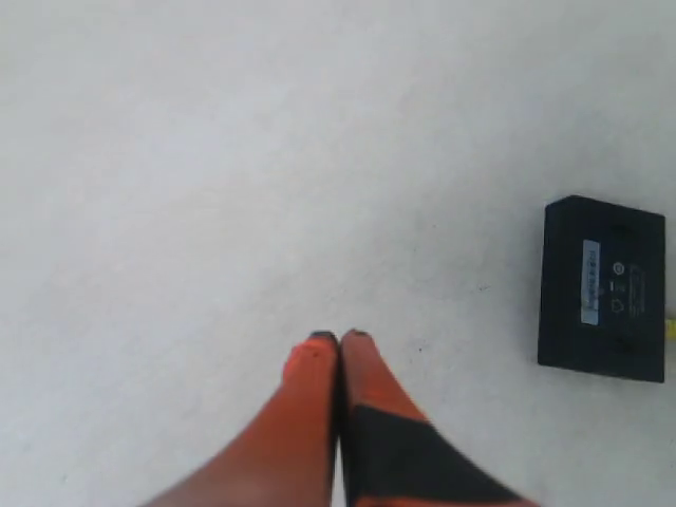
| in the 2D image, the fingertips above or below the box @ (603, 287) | Below |
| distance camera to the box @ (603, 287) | 244 mm |
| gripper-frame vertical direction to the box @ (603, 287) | Down |
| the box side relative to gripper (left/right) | Right |
